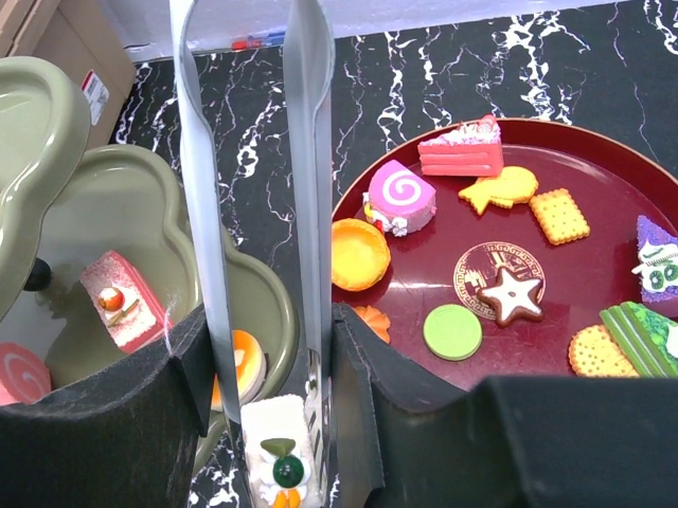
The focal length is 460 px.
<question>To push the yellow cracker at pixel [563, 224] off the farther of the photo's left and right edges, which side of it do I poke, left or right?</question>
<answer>right</answer>
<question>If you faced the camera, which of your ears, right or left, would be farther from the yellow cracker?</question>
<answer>right</answer>
